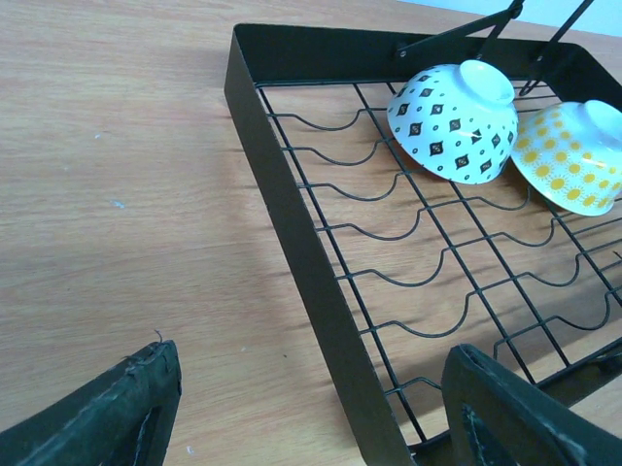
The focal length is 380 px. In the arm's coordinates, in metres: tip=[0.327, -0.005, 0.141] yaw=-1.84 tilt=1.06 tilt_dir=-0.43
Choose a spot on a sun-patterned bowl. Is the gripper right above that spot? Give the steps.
Sun-patterned bowl: pixel (567, 152)
Going straight down, the gripper lands at: (241, 425)
Offset right in the image ≈ 0.243 m
Offset up in the image ≈ 0.210 m
Image right, in the arm's axes = (cos(yaw), sin(yaw)) = (cos(-1.84), sin(-1.84)) = (-0.266, -0.964)
Image up, in the arm's axes = (-sin(yaw), cos(yaw)) = (0.964, -0.266)
Move = offset right × image right + offset up × image up = 0.243 × (-0.266, -0.964) + 0.210 × (0.964, -0.266) = (0.138, -0.290) m
Goal = tip + move = (0.327, -0.005) + (0.138, -0.290) = (0.465, -0.295) m
Distance to move = √(0.138² + (-0.290)²) = 0.321 m
Lined up (within 0.02 m)? 0.321 ≥ 0.02, so no
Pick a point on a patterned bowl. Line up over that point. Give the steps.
Patterned bowl: pixel (452, 118)
Going straight down, the gripper lands at: (241, 425)
Offset right in the image ≈ 0.128 m
Offset up in the image ≈ 0.208 m
Image right, in the arm's axes = (cos(yaw), sin(yaw)) = (cos(-1.84), sin(-1.84)) = (-0.266, -0.964)
Image up, in the arm's axes = (-sin(yaw), cos(yaw)) = (0.964, -0.266)
Move = offset right × image right + offset up × image up = 0.128 × (-0.266, -0.964) + 0.208 × (0.964, -0.266) = (0.166, -0.179) m
Goal = tip + move = (0.327, -0.005) + (0.166, -0.179) = (0.493, -0.184) m
Distance to move = √(0.166² + (-0.179)²) = 0.244 m
Already lined up (within 0.02 m)? 0.244 ≥ 0.02, so no
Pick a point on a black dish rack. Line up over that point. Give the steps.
Black dish rack: pixel (273, 58)
Going straight down, the gripper lands at: (241, 425)
Offset right in the image ≈ -0.009 m (measured parallel to the ground, though from here the point appears right of the landing spot)
Offset up in the image ≈ 0.251 m
Image right, in the arm's axes = (cos(yaw), sin(yaw)) = (cos(-1.84), sin(-1.84)) = (-0.266, -0.964)
Image up, in the arm's axes = (-sin(yaw), cos(yaw)) = (0.964, -0.266)
Move = offset right × image right + offset up × image up = -0.009 × (-0.266, -0.964) + 0.251 × (0.964, -0.266) = (0.244, -0.058) m
Goal = tip + move = (0.327, -0.005) + (0.244, -0.058) = (0.571, -0.063) m
Distance to move = √(0.244² + (-0.058)²) = 0.251 m
Already lined up (within 0.02 m)? 0.251 ≥ 0.02, so no
